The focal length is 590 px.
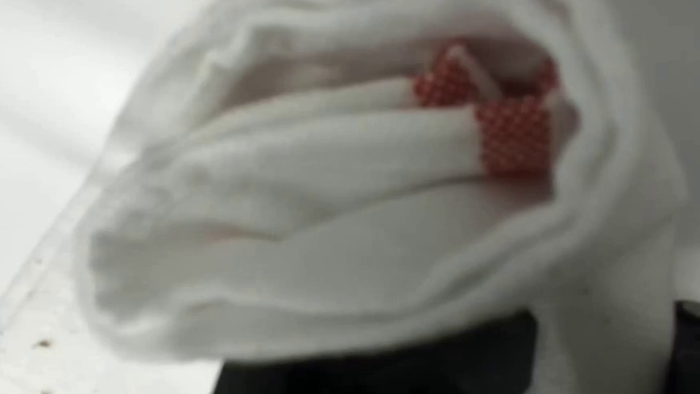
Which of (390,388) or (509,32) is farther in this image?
(509,32)

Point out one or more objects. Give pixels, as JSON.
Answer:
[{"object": "towel", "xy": [333, 259]}]

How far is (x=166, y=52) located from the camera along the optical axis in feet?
0.460

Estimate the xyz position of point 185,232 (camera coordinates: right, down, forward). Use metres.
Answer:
(-0.039, 0.008, 0.143)

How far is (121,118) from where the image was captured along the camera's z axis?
14.6 centimetres

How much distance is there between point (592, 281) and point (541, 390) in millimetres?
27

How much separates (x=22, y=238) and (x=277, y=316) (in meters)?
0.094

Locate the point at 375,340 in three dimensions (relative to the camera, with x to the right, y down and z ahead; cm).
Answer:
(0.5, 3.0, 12.1)

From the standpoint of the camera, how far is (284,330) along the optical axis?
12.5 cm

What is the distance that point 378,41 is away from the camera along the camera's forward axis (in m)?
0.130

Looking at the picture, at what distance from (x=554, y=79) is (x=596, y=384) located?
0.218 ft

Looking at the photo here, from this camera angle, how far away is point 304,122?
5.08 inches

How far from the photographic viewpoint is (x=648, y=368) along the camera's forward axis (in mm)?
114

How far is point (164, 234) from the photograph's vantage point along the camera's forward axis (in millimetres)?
145

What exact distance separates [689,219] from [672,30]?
0.053m

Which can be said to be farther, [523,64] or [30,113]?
[30,113]

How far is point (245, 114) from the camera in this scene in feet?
0.440

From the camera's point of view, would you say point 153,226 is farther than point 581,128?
Yes
